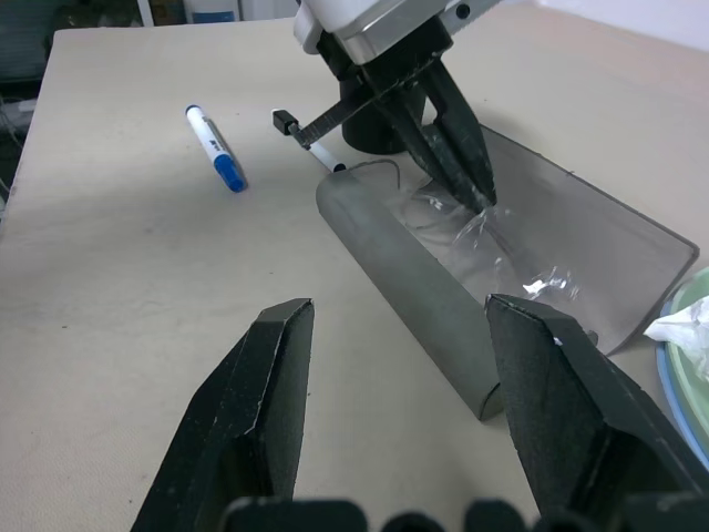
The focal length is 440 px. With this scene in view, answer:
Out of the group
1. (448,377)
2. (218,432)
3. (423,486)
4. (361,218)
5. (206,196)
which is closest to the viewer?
(218,432)

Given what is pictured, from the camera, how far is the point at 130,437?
15.4 cm

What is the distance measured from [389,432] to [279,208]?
151 millimetres

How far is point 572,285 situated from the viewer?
205 mm

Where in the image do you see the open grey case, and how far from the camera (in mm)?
(411, 277), 180 mm

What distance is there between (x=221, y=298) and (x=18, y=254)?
0.12 metres

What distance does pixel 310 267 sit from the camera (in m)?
0.22

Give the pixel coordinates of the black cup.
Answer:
[372, 129]

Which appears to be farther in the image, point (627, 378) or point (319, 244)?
point (319, 244)

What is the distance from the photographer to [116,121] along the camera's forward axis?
1.153 ft

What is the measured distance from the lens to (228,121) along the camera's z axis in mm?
352

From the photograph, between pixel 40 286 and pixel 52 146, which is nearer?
pixel 40 286

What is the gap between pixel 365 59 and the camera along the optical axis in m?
0.17

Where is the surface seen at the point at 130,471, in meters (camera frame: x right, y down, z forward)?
(-0.073, 0.068, 0.145)

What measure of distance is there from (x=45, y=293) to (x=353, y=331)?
14.8 centimetres

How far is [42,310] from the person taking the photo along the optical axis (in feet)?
0.65

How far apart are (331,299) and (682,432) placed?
0.474 ft

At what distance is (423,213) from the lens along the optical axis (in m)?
0.25

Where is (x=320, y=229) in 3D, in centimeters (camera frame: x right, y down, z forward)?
(-1.6, -2.1, 24.6)
